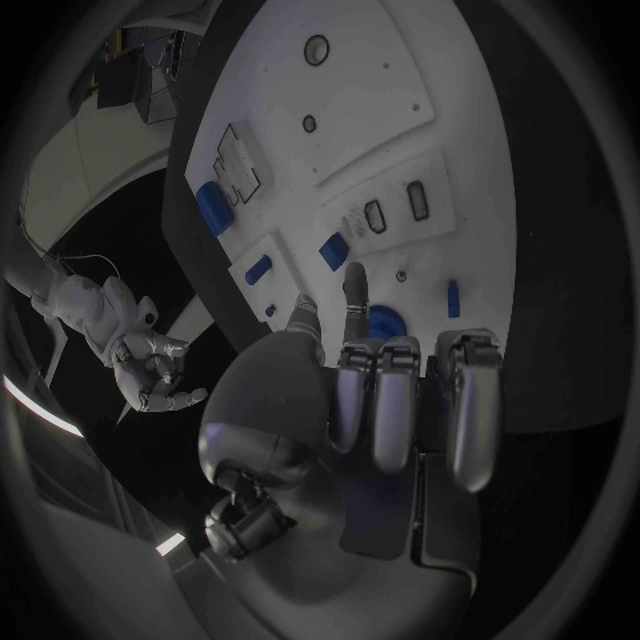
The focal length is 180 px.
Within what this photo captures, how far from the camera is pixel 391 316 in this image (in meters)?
0.189

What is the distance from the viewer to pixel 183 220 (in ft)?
1.080

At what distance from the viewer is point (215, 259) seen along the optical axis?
345 millimetres

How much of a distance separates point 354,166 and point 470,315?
15.5 centimetres

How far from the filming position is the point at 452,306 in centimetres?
12.8

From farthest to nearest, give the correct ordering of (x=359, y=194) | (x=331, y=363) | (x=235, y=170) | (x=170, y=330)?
(x=170, y=330)
(x=331, y=363)
(x=235, y=170)
(x=359, y=194)

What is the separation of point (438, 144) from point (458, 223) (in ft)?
0.166

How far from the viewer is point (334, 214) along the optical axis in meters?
0.155

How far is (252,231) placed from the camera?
23.3cm

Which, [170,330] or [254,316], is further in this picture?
[170,330]

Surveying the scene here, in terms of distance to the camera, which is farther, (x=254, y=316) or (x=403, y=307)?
(x=254, y=316)

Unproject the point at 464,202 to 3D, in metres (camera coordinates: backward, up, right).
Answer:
(-0.100, 0.071, 0.105)

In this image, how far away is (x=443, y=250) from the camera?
130 mm

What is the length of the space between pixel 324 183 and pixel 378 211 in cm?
5.5

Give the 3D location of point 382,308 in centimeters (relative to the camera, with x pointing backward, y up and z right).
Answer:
(-19.6, 1.1, 6.5)

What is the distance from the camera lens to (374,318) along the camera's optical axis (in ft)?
0.658

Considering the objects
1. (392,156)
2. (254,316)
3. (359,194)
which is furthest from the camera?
(254,316)

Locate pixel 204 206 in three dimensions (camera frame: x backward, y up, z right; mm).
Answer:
(-200, 127, -164)

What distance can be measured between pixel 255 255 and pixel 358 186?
0.545 ft

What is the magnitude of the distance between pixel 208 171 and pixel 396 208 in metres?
0.261

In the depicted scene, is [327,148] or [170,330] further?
[170,330]

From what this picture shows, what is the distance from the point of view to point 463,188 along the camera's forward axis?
0.095 meters

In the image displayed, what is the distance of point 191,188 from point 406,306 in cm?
37.6
